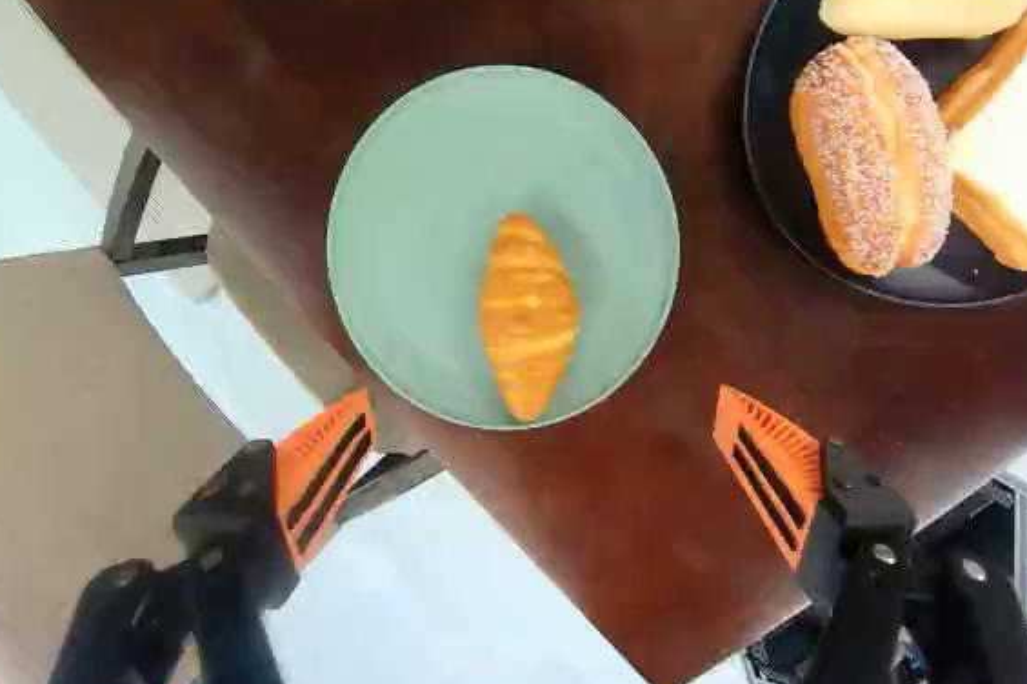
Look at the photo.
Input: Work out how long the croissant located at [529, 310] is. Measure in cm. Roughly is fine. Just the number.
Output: 14
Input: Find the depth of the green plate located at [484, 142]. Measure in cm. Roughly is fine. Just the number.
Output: 31
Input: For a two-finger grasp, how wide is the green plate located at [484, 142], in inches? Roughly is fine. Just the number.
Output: 10
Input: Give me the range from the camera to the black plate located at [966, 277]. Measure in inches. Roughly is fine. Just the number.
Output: 11
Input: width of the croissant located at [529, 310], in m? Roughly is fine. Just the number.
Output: 0.07
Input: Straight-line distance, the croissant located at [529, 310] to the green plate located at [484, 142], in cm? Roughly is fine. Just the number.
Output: 13
